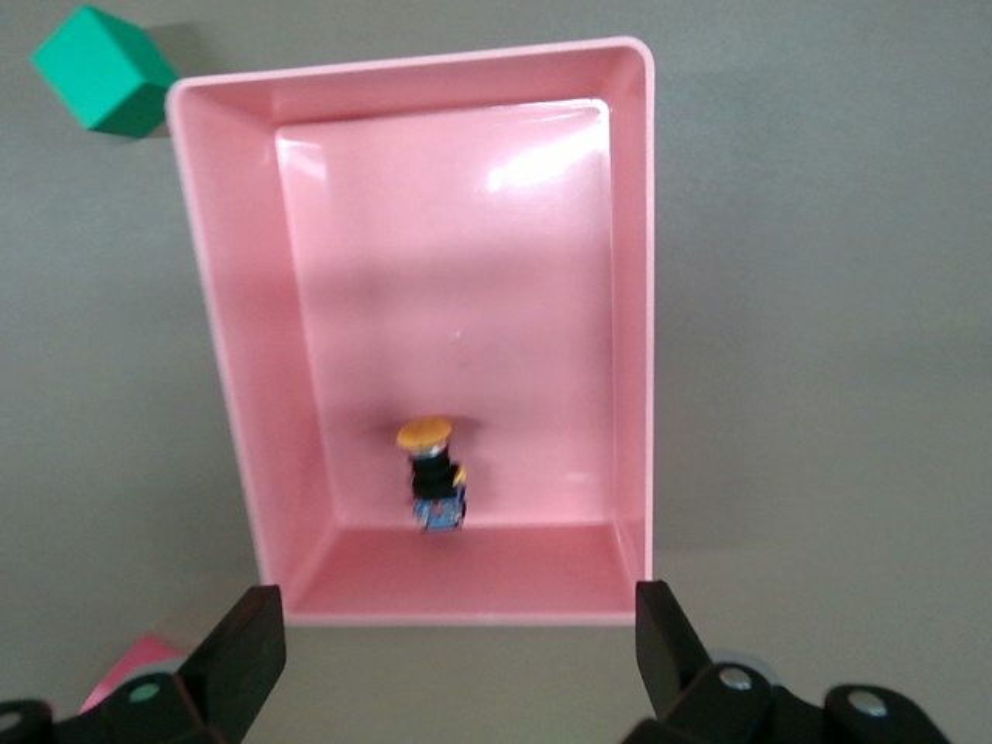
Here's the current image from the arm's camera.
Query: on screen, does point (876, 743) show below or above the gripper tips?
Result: Below.
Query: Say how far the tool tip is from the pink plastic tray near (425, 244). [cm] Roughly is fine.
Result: 29 cm.
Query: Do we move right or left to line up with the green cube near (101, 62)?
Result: Left.
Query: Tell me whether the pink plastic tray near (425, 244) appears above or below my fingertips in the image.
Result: Above.
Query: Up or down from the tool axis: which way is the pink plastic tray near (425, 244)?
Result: Up.
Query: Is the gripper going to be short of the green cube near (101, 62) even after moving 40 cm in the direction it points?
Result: No.
